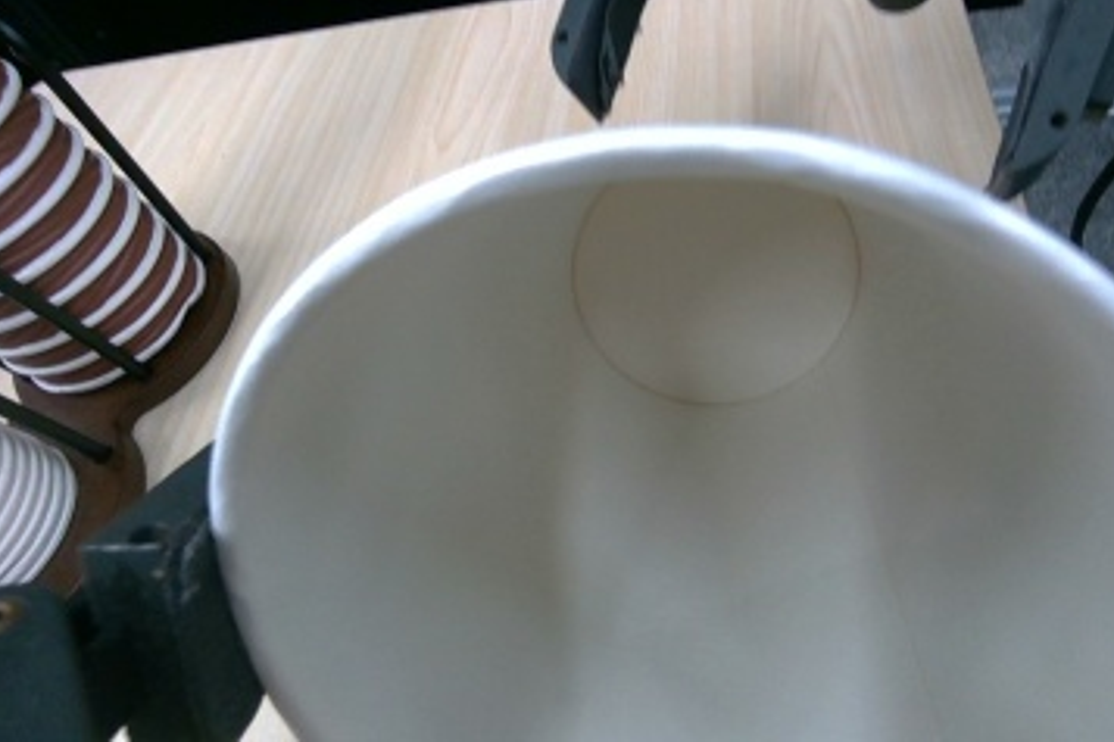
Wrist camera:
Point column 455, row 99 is 0 inches above the work surface.
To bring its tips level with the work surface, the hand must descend 4 inches.
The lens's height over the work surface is 8 inches.
